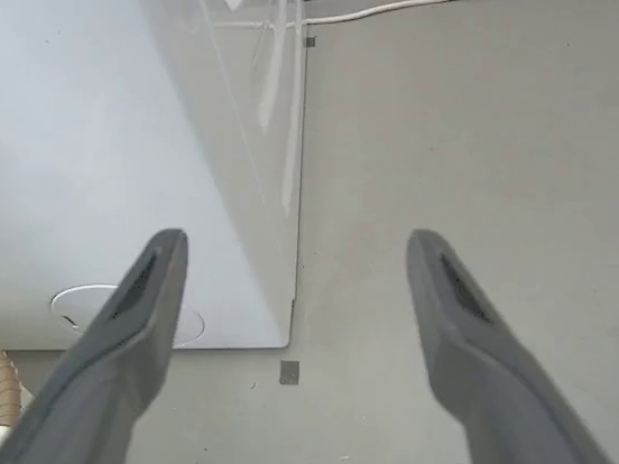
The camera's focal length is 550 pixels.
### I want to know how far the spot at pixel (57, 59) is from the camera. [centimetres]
23.6cm

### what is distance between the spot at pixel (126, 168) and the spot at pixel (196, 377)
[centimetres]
25.8cm

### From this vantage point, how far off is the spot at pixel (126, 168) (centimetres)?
28.5cm

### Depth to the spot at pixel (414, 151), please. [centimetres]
58.9cm

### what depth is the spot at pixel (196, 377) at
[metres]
0.486m

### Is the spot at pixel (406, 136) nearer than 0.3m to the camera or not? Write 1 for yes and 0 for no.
0

